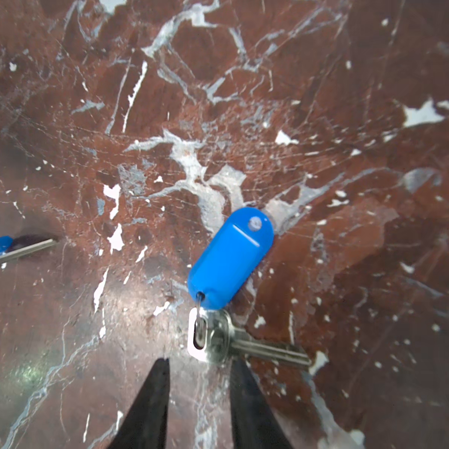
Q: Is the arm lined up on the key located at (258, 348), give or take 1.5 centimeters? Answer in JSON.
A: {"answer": false}
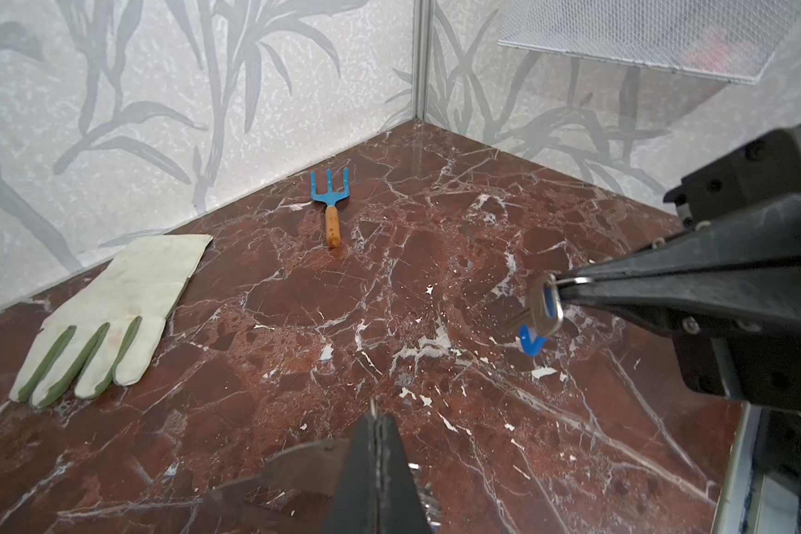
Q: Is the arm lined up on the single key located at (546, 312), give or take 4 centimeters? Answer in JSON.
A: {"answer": false}
